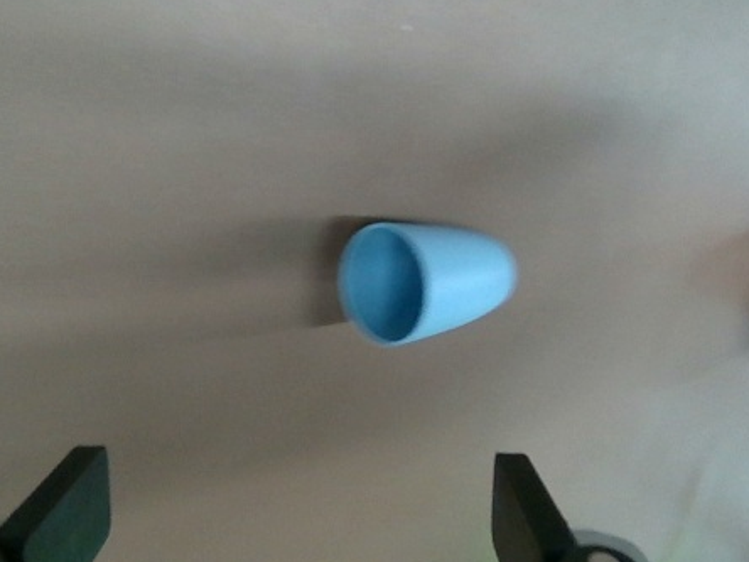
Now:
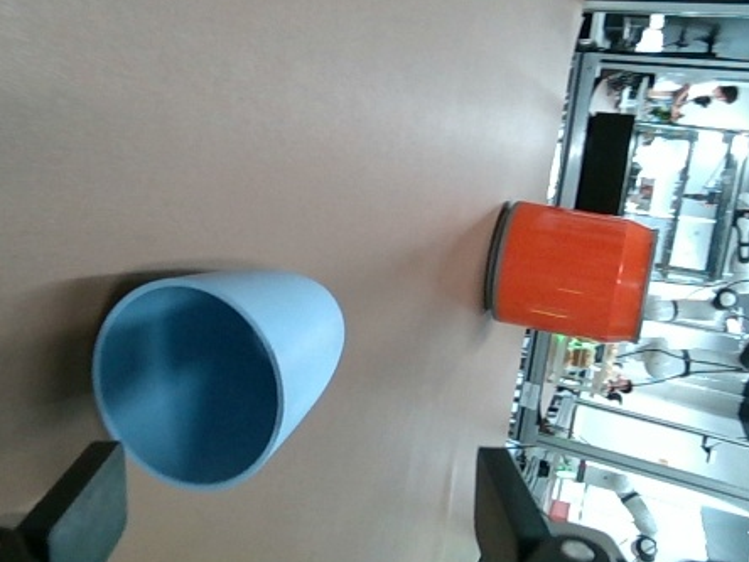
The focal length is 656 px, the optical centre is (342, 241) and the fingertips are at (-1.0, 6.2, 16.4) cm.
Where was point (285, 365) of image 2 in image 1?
[439, 288]
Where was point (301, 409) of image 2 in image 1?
[451, 320]
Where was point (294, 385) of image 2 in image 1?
[445, 303]
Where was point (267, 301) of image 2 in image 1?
[440, 245]
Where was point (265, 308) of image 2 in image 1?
[437, 249]
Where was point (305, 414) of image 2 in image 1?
[457, 326]
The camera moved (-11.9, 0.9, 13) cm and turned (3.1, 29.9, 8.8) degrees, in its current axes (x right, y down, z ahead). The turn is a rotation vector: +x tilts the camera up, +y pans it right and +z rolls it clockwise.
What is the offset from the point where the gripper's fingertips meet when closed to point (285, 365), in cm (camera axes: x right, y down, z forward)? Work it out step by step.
In image 1: (439, 288)
Lens distortion: small
Without the rotation = (439, 288) rotated by (-3.1, -29.9, -8.8) degrees = (95, 340)
Parallax in x = 95 - 285 = -190 px
Pixels from centre = 95 - 342 = -247 px
Depth = (focal length * move right - pixels from centre * move ahead) / parallax = (656 * (-11.9) - (-247) * 13) / (-190) = (-7806.4 - (-3211)) / (-190) = -4595.4 / (-190) = 24.2 cm
Right of the camera = (x - centre x) * depth / focal length = (285 - 342) * 24.2 / 656 = -2.1 cm
Down from the camera = (y - centre y) * depth / focal length = (365 - 241) * 24.2 / 656 = 4.6 cm
From the fingertips = (right, down, depth) - fingertips = (-2.1, 4.6, 24.2) - (-1.0, 6.2, 16.4) = (-1.1, -1.6, 7.8) cm
Would the fingertips close on that exact spot? no
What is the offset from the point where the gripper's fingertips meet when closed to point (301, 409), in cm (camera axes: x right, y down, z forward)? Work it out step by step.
In image 1: (451, 320)
Lens distortion: small
Without the rotation = (451, 320) rotated by (-3.1, -29.9, -8.8) degrees = (113, 371)
Parallax in x = 113 - 301 = -188 px
Pixels from centre = 113 - 342 = -229 px
Depth = (focal length * move right - pixels from centre * move ahead) / parallax = (656 * (-11.9) - (-229) * 13) / (-188) = (-7806.4 - (-2977)) / (-188) = -4829.4 / (-188) = 25.7 cm
Right of the camera = (x - centre x) * depth / focal length = (301 - 342) * 25.7 / 656 = -1.6 cm
Down from the camera = (y - centre y) * depth / focal length = (409 - 241) * 25.7 / 656 = 6.6 cm
From the fingertips = (right, down, depth) - fingertips = (-1.6, 6.6, 25.7) - (-1.0, 6.2, 16.4) = (-0.6, 0.4, 9.3) cm
Would the fingertips close on that exact spot? no
